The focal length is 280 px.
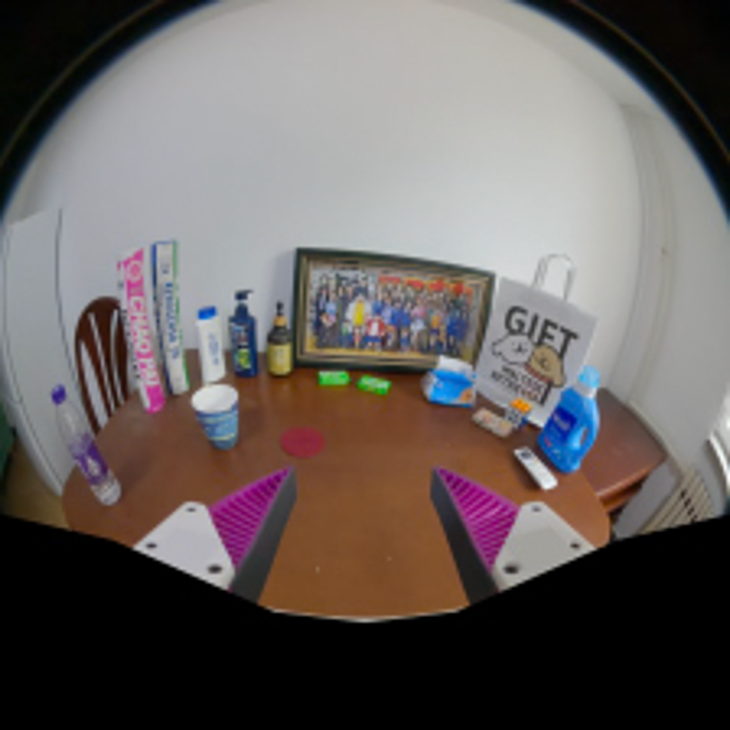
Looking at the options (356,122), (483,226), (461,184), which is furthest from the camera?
(483,226)

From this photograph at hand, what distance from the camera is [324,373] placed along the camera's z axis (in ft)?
2.530

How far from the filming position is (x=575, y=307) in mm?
544

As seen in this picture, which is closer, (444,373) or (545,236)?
(444,373)

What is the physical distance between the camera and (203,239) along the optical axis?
71.6 centimetres

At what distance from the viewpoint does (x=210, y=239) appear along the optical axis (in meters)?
0.721

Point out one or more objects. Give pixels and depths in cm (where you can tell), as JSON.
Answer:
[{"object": "blue-patterned cup", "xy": [216, 412], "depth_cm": 43.7}, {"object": "wooden table", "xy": [360, 490], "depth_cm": 46.2}, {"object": "white bag", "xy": [539, 343], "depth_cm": 63.6}, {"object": "clear plastic bottle", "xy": [79, 448]}]

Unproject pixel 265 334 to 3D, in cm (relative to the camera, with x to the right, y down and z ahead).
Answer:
(-32.7, -9.5, 87.8)

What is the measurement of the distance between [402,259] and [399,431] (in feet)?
1.533

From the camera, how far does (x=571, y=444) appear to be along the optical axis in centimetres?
50.4

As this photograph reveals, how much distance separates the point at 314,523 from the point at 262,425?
0.881 ft

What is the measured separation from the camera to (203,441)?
50.3 centimetres

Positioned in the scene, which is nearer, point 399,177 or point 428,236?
point 399,177

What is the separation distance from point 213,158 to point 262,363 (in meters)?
0.691

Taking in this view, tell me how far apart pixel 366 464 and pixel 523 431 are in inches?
16.97

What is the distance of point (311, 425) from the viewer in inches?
23.91

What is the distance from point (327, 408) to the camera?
0.668 metres

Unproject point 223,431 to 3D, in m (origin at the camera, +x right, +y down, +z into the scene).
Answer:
(-0.266, 0.127, 0.470)
